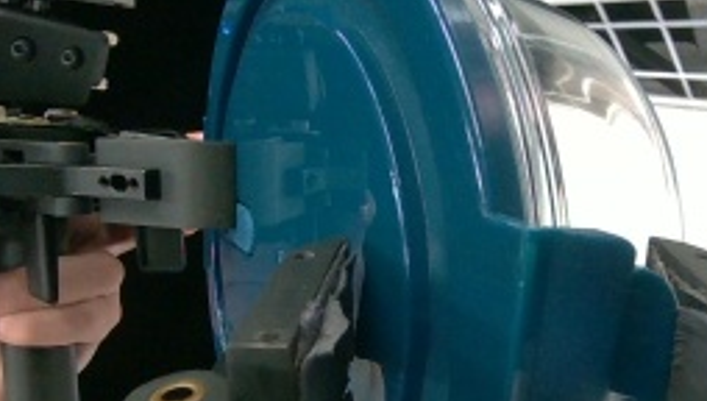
### What distance is the spot at 583,343 from the camera at (millimetres)? A rough figure will do.
67 millimetres

### Is the lid near 332,96 located more distant from the camera compared to the spot at 638,321?
yes

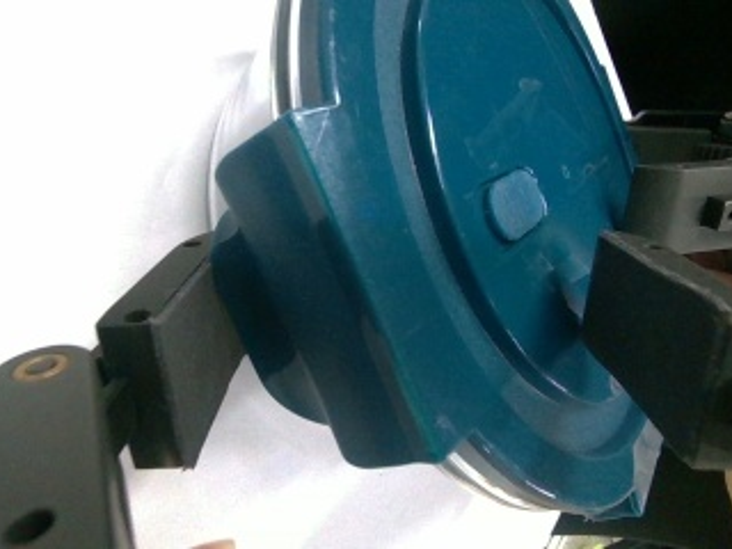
### What distance is the lid clip near 298,284 from the camera at (millimetres)? A rough figure will do.
66 millimetres

### Is the spot at 550,277 located more distant from the camera compared to the spot at 355,442?
yes

